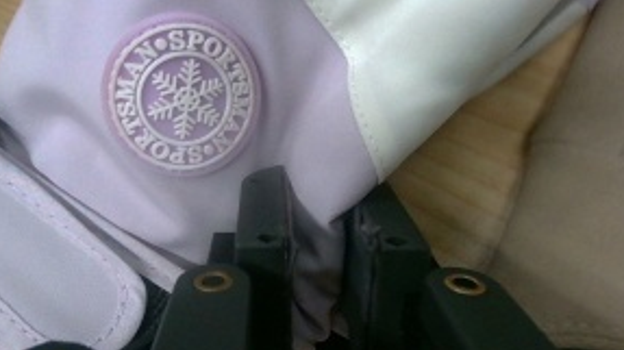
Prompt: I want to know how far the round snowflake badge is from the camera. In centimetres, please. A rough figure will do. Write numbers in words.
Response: nine centimetres

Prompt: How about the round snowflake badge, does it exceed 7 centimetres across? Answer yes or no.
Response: no

